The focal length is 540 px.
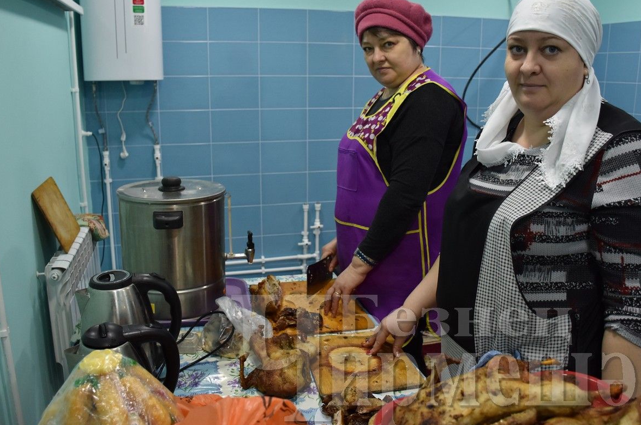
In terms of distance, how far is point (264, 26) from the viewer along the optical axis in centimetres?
290

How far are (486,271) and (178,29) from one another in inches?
90.4

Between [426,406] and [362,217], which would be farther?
[362,217]

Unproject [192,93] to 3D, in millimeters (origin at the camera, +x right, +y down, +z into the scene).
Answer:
(-680, -631, 2906)

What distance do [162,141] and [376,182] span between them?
63.2 inches

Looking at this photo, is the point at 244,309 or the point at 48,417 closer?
the point at 48,417

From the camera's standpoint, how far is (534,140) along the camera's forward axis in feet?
3.67

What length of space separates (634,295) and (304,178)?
2.36 meters

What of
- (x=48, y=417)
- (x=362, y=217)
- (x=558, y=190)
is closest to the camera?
(x=48, y=417)

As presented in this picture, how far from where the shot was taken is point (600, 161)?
95cm

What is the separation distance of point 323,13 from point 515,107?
1986 millimetres

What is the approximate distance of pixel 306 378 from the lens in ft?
3.74

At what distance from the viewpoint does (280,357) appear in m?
1.17

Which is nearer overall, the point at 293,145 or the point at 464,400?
the point at 464,400

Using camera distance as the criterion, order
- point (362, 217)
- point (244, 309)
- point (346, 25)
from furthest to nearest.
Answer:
point (346, 25), point (362, 217), point (244, 309)

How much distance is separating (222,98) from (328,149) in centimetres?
66

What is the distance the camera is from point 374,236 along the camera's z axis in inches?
63.9

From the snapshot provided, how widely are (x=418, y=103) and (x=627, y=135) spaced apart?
754 millimetres

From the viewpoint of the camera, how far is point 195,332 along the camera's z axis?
1364mm

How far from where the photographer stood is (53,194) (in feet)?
4.86

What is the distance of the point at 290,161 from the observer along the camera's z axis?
3.12 meters

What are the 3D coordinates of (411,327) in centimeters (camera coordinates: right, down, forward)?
(21, 27, 126)

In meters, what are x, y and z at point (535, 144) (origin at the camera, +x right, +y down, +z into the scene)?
(0.45, -0.14, 1.11)
